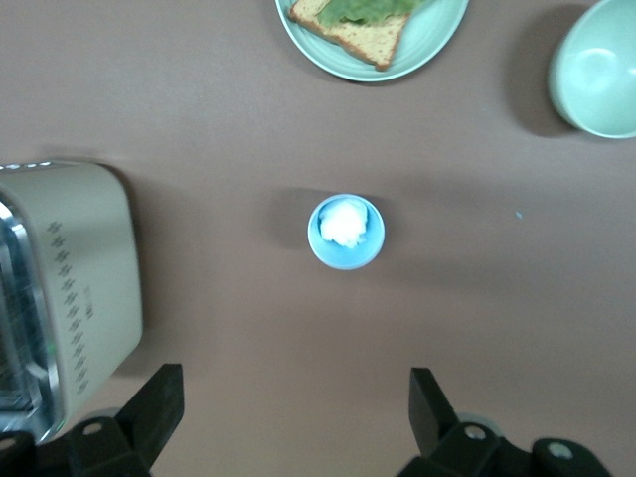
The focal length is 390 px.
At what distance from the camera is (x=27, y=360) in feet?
1.066

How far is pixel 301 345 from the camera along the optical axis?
0.516 metres

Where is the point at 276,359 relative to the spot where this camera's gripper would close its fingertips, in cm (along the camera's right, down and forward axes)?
(-5.0, 9.6, 35.7)

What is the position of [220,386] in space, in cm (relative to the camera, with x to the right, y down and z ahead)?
(-14.1, 20.0, 53.5)

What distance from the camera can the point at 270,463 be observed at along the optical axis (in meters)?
0.567

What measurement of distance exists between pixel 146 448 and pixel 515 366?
51.9 cm

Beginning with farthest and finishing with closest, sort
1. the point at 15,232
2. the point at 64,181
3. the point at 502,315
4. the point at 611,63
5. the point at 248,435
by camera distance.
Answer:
the point at 248,435 → the point at 502,315 → the point at 611,63 → the point at 64,181 → the point at 15,232

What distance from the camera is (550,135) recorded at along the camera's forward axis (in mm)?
441

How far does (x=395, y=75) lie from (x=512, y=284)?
0.970ft

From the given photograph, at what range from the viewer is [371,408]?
0.539 meters

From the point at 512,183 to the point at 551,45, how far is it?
152 mm

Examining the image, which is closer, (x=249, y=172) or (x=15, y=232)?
(x=15, y=232)

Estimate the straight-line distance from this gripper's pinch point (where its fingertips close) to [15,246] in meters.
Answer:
0.269

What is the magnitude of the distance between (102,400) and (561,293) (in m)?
0.643

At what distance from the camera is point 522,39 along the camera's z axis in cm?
41.5

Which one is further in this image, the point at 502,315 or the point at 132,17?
the point at 502,315

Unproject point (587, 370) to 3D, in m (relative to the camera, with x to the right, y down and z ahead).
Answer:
(0.361, 0.173, 0.517)

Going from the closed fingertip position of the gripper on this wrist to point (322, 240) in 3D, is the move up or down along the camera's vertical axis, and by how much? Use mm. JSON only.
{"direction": "up", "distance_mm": 64}

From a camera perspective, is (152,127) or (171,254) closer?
(152,127)

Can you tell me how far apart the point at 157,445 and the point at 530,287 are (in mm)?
483

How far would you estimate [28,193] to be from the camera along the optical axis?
0.315 m

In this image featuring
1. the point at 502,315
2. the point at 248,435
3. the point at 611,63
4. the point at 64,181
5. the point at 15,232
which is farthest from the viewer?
the point at 248,435

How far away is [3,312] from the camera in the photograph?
31.0 centimetres

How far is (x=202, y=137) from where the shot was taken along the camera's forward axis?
0.448 meters

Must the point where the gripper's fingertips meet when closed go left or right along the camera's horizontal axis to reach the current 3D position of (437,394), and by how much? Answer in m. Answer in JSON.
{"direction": "right", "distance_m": 0.049}

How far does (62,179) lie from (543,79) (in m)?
0.513

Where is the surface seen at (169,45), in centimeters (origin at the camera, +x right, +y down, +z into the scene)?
(-16.8, -21.8, 42.2)
